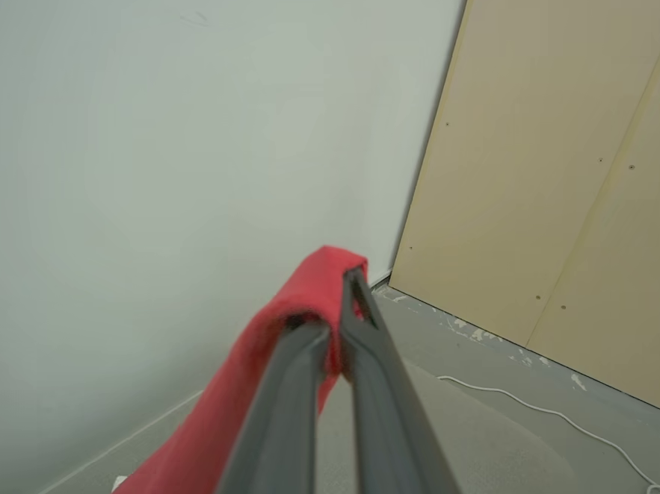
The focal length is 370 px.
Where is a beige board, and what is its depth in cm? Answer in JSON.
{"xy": [567, 21], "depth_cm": 93.6}
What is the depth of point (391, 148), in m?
1.077
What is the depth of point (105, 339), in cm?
55.3
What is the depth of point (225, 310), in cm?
74.6
